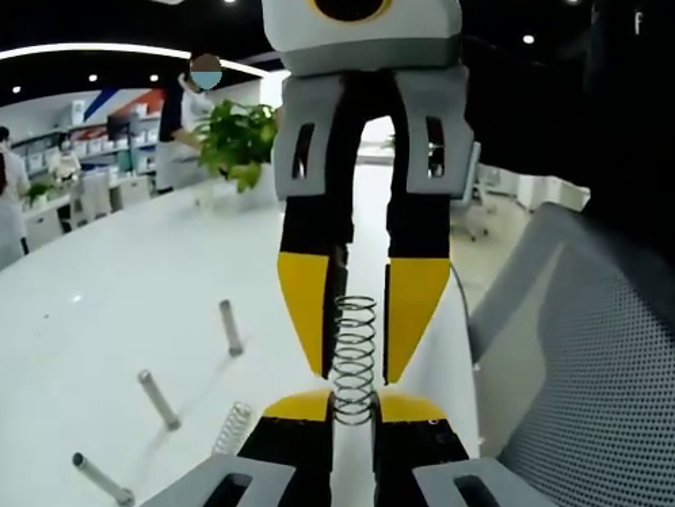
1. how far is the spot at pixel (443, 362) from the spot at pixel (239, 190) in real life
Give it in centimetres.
about 69.7 centimetres
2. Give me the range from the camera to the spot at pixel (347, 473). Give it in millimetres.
about 148 millimetres
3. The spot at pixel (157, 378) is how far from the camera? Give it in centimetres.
about 21.7 centimetres
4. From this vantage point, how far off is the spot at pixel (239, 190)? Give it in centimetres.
about 76.0 centimetres
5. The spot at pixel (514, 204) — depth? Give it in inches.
about 171.1 inches
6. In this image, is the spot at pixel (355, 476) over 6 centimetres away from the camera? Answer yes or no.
yes
